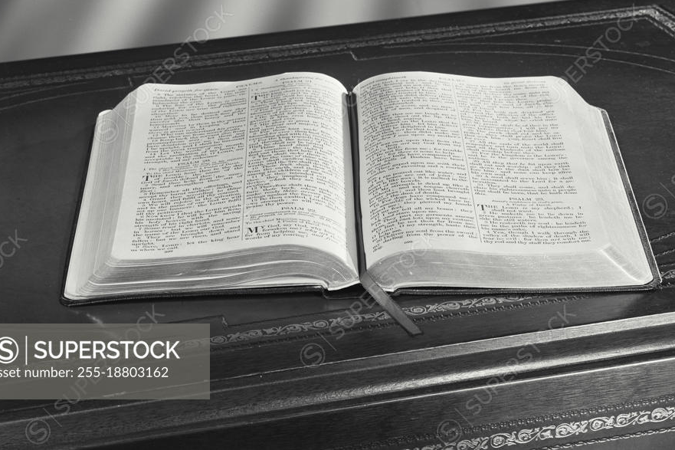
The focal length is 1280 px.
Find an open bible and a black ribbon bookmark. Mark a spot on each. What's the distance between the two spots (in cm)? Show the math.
Open bible: at (355, 190), depth ≈ 73.7 cm
Black ribbon bookmark: at (388, 303), depth ≈ 69.5 cm
Gap across the image ≈ 6.4 cm
Depth gap = 73.7 - 69.5 = 4.2 cm
Total distance = sqrt(gap across the image^2 + depth gap^2) = sqrt(6.4^2 + 4.2^2) = 7.7 cm
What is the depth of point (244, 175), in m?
0.736
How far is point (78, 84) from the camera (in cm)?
87.1
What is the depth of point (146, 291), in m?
0.702
